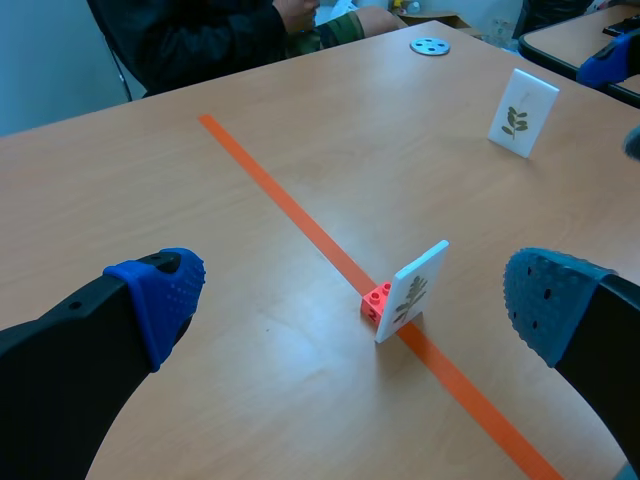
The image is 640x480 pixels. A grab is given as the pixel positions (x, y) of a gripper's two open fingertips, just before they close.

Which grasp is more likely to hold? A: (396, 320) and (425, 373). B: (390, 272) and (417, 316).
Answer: B

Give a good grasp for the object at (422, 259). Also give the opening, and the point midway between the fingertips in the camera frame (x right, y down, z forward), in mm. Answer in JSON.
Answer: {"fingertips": [[379, 313], [447, 260]], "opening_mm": 81, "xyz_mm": [73, 29, 312]}

